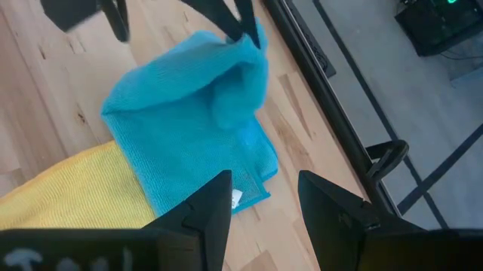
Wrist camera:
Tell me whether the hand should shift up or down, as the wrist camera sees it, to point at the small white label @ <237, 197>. Down.
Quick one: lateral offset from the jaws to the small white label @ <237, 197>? Left: 2 cm.
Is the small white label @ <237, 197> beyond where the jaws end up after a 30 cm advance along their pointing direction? No.
